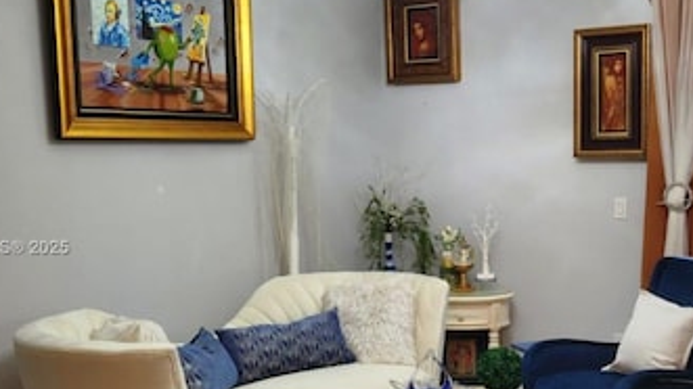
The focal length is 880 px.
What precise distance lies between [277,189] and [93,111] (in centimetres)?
115

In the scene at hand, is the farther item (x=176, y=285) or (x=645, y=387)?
(x=176, y=285)

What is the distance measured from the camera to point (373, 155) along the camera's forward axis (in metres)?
5.45

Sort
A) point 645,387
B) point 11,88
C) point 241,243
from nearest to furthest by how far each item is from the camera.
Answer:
point 645,387
point 11,88
point 241,243

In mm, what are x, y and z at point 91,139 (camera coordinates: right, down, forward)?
(-1067, -229, 3938)

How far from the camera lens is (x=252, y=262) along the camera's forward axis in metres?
4.72

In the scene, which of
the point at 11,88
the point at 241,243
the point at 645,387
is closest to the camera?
the point at 645,387

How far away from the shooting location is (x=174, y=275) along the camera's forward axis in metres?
4.33

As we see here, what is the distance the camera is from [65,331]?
3372mm

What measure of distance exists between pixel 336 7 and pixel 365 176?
101 cm

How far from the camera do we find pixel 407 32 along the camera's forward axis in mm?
5325

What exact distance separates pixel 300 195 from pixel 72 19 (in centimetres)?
156

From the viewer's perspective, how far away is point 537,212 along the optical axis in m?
4.88

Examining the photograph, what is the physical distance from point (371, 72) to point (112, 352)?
116 inches

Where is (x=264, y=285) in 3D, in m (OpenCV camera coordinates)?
(-0.40, 0.46, 4.45)

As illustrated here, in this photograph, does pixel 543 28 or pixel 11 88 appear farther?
pixel 543 28

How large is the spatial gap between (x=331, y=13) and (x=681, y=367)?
285 cm

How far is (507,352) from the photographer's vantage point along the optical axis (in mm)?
3598

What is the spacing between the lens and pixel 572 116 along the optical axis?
470cm

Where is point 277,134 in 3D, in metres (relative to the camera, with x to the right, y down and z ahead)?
(-0.36, -0.31, 4.79)

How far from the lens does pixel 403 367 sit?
4063mm

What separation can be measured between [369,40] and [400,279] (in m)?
1.70

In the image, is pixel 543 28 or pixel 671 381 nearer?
pixel 671 381
